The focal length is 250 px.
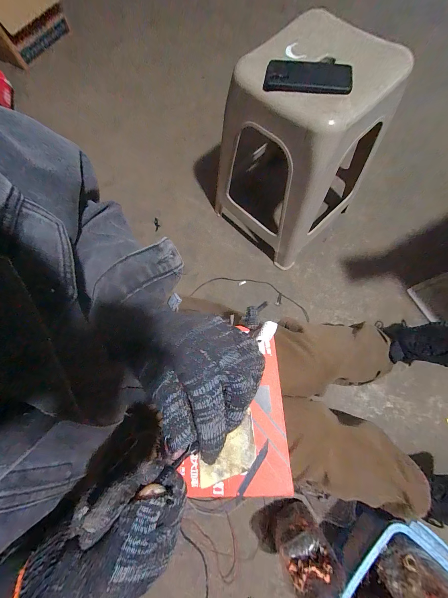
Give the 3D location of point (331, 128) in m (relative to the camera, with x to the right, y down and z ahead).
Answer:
(0.196, -0.316, 0.464)

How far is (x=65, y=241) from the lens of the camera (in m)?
0.209

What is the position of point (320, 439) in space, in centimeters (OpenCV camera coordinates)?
(14.7, 21.4, 38.9)

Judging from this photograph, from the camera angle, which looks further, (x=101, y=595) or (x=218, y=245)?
(x=218, y=245)

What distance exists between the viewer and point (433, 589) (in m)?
0.463

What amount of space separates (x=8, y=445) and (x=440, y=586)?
29.02 inches

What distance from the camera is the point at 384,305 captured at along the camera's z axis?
2.649ft

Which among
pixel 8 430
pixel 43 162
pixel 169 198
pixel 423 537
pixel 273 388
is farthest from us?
pixel 169 198

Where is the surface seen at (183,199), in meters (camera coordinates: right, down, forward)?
(-0.157, -0.383, 0.941)

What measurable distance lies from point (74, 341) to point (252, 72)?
60.2 centimetres

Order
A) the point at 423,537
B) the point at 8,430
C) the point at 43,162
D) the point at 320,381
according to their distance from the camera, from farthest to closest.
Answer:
1. the point at 423,537
2. the point at 320,381
3. the point at 43,162
4. the point at 8,430

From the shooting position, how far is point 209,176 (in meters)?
0.933

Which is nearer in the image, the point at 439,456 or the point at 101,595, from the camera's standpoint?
the point at 101,595

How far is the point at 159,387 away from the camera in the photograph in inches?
7.44

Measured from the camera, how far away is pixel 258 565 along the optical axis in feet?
2.003

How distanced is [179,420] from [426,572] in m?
0.653

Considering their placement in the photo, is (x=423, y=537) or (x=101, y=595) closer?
(x=101, y=595)

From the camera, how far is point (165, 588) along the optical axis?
0.618m

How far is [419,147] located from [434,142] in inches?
2.30

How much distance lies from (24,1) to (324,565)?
2266mm

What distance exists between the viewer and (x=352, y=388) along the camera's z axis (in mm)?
739

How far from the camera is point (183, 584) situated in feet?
2.033

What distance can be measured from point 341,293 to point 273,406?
0.610 m
